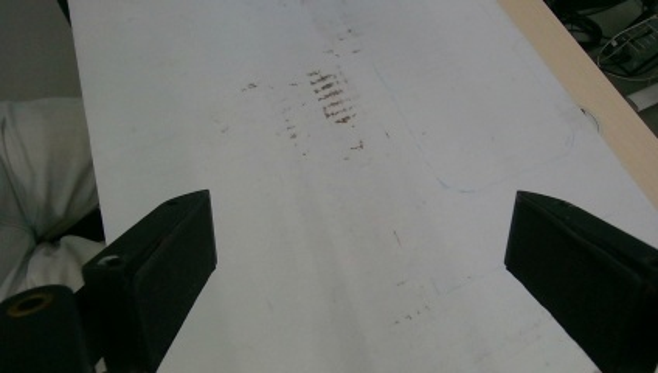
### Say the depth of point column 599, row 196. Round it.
About 13 in.

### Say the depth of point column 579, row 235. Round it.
About 3 in.

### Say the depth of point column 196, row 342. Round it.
About 10 in.

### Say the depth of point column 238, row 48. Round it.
About 15 in.

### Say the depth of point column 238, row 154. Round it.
About 13 in.

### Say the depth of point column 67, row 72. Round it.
About 43 in.

